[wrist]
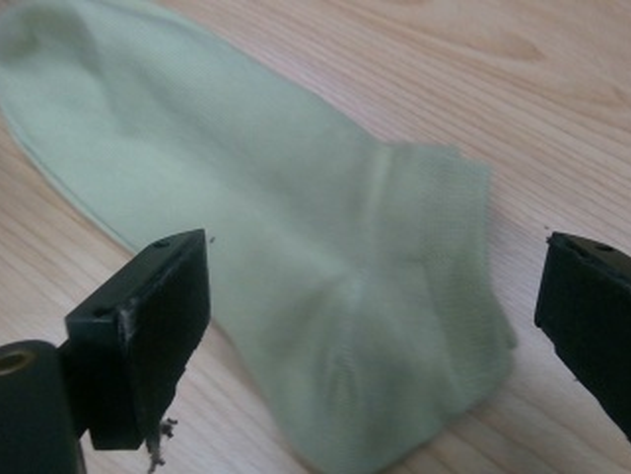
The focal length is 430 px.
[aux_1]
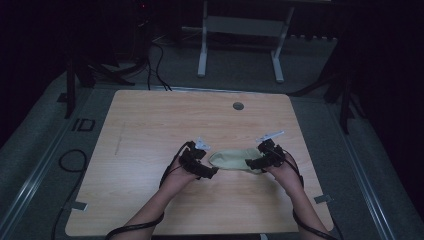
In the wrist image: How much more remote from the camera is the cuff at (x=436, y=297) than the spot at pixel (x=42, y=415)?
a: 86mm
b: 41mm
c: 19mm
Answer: a
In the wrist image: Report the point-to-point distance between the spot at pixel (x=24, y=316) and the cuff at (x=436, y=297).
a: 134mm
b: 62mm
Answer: a
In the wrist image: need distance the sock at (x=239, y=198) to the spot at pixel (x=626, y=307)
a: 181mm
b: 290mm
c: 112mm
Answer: c
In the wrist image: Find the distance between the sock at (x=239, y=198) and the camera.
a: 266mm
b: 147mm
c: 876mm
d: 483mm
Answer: b
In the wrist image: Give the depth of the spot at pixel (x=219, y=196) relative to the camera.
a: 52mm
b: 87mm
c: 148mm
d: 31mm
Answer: c
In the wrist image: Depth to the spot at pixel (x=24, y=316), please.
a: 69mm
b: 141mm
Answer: b
